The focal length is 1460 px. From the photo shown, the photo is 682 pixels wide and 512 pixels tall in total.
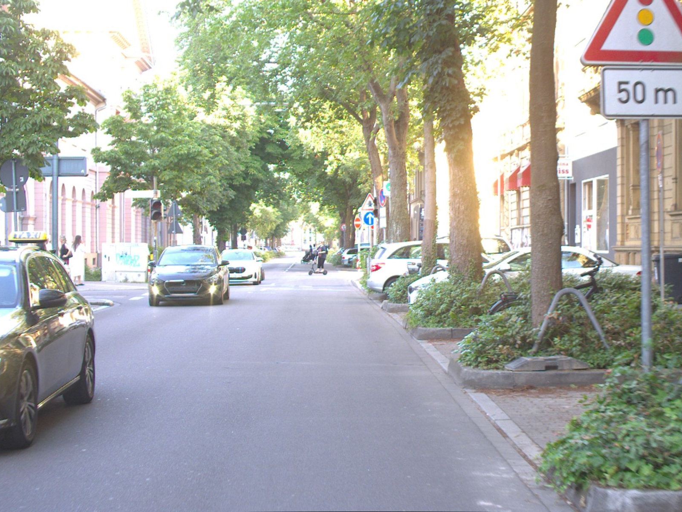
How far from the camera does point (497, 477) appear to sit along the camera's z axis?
9502 millimetres

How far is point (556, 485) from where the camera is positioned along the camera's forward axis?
29.8 feet

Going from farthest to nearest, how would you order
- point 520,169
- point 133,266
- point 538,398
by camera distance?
point 520,169, point 133,266, point 538,398

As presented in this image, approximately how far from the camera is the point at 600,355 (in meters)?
15.4

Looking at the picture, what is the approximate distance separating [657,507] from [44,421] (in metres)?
5.09

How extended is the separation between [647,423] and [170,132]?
166 ft

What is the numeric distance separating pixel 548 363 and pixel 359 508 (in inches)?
265

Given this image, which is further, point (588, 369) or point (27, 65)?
point (27, 65)

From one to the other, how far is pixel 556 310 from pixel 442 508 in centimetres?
766

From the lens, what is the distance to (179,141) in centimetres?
5742

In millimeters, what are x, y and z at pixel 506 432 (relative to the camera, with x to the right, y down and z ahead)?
(1359, 1434, 11985)

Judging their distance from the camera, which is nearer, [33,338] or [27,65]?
[33,338]

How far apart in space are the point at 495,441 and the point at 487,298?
11109 millimetres

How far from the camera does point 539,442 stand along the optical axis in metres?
11.4

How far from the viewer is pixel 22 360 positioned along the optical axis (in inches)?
415

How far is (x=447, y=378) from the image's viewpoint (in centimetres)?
1633

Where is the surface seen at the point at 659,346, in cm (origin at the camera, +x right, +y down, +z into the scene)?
(335, 95, 1530)

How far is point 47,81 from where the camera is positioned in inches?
1134

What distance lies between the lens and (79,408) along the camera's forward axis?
1343 cm

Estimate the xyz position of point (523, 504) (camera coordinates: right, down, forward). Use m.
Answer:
(1.07, 1.45, 8.57)

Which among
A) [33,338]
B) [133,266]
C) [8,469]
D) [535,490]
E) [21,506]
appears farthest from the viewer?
[133,266]

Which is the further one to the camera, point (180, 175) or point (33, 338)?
point (180, 175)

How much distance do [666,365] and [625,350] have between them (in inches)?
17.5
